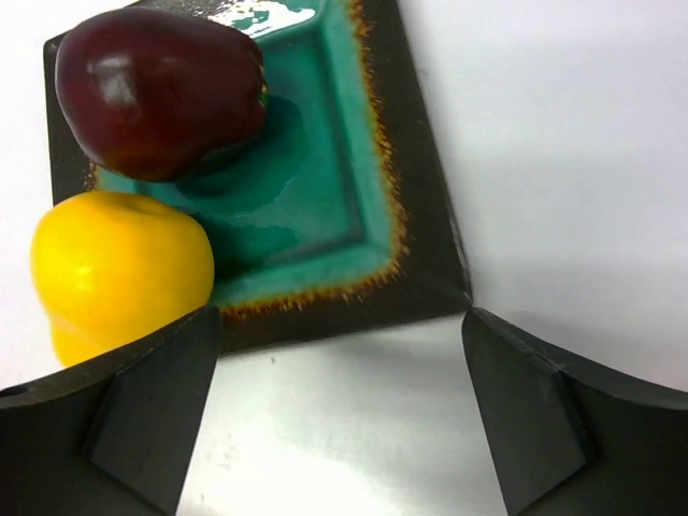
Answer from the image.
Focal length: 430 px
With the camera held level facing south, which way from centre lies the yellow pear, west or east?
east
Suppose the planner flips the frame vertically. Which side, left or right, holds the yellow pear?
left
